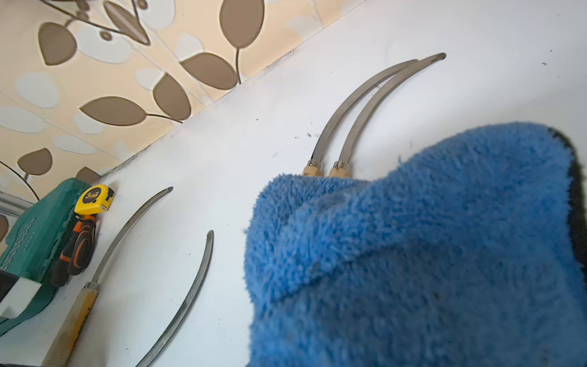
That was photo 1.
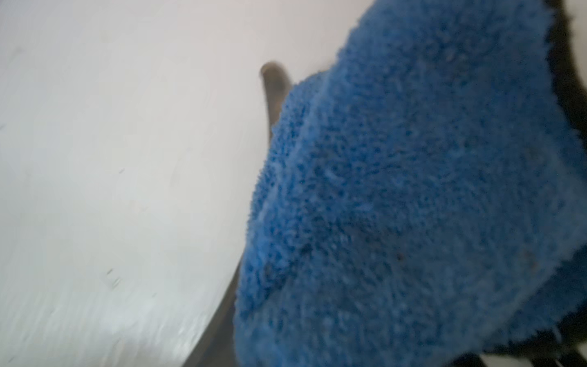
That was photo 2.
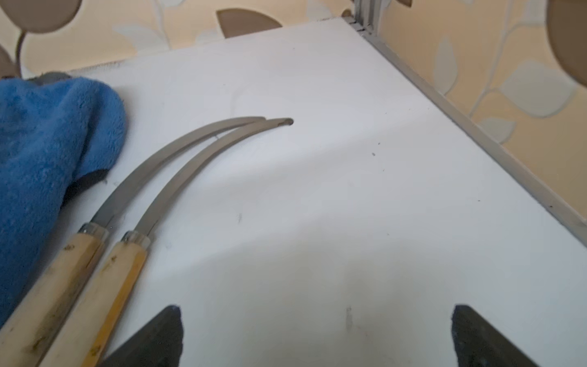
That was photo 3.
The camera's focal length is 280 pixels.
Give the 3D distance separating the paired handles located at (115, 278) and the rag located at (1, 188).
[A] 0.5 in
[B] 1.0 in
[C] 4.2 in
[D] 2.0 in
[C]
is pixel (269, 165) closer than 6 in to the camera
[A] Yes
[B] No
[B]
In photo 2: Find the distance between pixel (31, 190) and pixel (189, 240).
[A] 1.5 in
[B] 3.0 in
[B]
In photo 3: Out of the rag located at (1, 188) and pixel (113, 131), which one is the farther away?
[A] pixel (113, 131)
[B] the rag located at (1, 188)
[A]
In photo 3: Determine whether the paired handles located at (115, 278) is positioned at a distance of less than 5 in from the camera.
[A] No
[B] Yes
[A]
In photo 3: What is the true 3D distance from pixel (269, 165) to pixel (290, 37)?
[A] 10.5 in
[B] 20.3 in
[A]
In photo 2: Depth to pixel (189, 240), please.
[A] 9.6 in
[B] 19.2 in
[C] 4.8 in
[C]
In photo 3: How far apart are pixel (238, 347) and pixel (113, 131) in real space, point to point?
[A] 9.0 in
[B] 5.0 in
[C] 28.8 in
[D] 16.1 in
[A]
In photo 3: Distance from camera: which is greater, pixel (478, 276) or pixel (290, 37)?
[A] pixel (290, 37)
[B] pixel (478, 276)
[A]
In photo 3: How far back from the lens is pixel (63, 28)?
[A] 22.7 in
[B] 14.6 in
[B]
